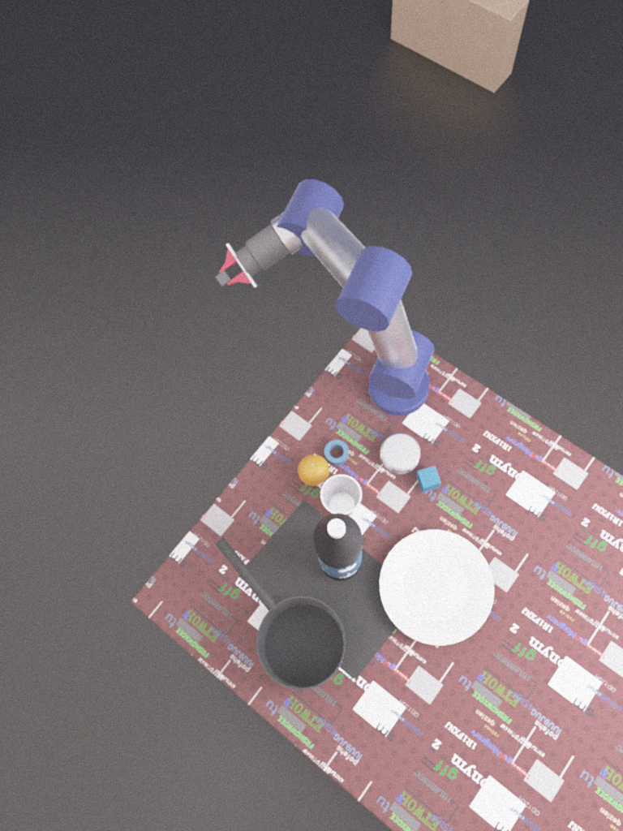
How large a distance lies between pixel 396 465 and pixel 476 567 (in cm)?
26.5

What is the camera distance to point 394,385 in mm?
1518

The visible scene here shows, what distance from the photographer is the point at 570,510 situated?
154.7cm

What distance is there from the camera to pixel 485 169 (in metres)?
2.817

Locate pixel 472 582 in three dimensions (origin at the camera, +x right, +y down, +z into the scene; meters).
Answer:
(0.328, 0.339, 1.499)

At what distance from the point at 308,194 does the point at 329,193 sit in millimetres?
43

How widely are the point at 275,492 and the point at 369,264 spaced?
1.853 ft

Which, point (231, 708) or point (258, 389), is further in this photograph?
point (258, 389)

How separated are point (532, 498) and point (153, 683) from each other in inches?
51.75

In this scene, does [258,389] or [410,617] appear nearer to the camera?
[410,617]

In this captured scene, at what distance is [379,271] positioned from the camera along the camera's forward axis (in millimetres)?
1269

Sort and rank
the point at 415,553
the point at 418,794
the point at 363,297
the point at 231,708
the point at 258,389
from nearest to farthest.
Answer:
the point at 363,297
the point at 418,794
the point at 415,553
the point at 231,708
the point at 258,389

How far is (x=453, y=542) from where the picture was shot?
1.520 m

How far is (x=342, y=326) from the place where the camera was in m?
2.612

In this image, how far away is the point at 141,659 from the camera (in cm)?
224.7

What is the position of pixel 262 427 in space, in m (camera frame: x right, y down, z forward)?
(-0.166, 0.040, 2.494)

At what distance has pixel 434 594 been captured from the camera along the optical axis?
4.915 ft
